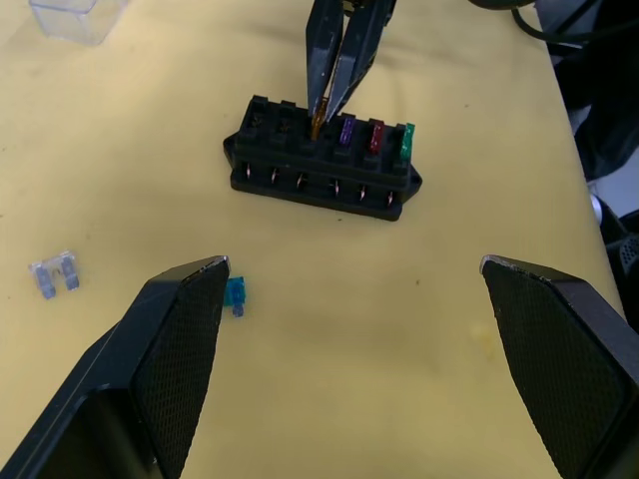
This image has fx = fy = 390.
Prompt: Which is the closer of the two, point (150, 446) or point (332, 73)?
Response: point (150, 446)

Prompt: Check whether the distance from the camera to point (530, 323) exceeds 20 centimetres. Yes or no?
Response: no

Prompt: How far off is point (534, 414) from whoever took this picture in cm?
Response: 7.9 centimetres

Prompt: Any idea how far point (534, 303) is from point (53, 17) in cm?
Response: 31.2 centimetres

